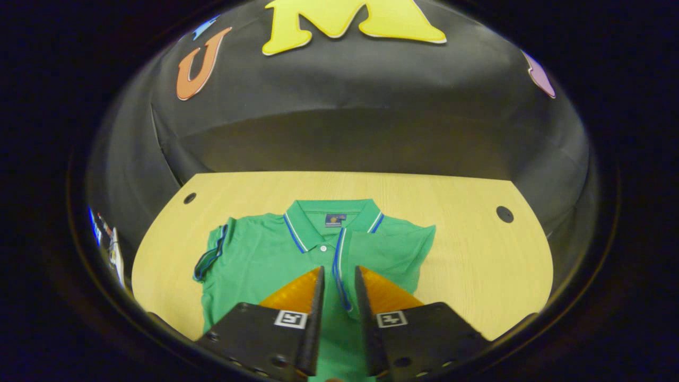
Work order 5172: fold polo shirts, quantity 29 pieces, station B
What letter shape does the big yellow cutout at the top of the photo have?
The letter M
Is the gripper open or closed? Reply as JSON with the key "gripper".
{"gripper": "open"}
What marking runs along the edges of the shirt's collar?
Blue and white stripes
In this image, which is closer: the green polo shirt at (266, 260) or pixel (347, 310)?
Pixel (347, 310).
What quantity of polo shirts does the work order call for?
29 pieces
